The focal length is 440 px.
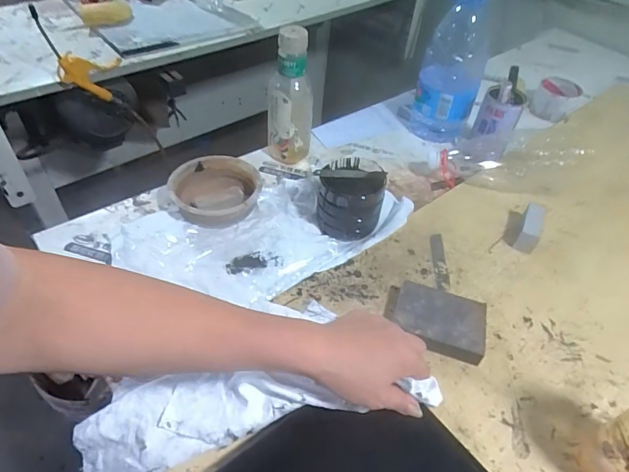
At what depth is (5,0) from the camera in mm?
1161

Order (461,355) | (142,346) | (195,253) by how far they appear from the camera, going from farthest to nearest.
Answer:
(195,253) > (461,355) > (142,346)

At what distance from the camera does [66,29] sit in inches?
43.01

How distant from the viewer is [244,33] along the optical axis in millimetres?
1039

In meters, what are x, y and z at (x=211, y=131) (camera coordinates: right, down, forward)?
(-0.417, -0.424, 1.762)

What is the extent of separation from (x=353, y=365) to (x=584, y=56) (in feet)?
3.89

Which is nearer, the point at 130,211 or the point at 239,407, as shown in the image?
the point at 239,407

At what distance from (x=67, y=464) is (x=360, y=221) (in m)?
1.18

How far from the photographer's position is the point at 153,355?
0.32m

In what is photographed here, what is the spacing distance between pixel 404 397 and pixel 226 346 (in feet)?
0.57

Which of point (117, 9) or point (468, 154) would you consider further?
point (117, 9)

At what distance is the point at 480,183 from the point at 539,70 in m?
0.54

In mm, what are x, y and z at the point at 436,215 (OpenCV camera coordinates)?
(181, -30, 646)

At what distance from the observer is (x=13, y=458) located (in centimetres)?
121.1

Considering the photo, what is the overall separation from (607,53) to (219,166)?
1.10 meters

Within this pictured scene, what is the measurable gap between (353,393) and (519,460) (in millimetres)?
186

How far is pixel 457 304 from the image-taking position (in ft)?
1.66

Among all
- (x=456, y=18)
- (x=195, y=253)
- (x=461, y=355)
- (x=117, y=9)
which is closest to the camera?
(x=461, y=355)

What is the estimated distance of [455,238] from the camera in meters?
0.62

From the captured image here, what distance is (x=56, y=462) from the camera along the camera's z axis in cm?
121.4

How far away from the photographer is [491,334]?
20.03 inches

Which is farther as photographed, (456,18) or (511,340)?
(456,18)

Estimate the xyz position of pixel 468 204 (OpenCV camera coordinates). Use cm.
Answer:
(23.7, -4.9, 67.0)
